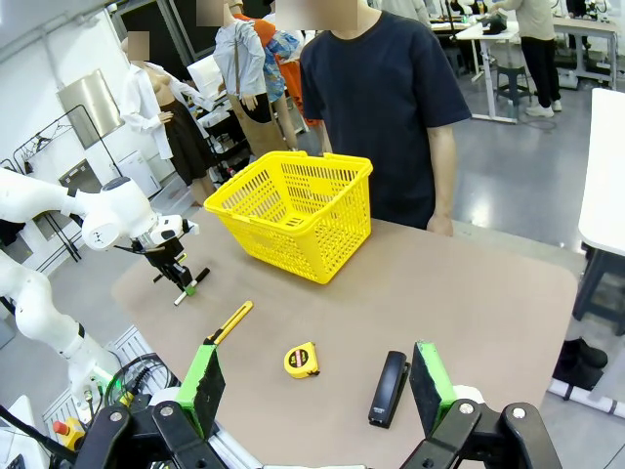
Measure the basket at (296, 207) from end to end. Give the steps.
Actual span ≈ 33.7 cm
Edges: (253, 255), (351, 157)
Span in pixels = √((351 - 253)² + (255 - 157)²) = 139 px
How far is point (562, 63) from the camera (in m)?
3.222
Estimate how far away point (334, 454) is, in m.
0.476
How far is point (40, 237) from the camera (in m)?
3.167
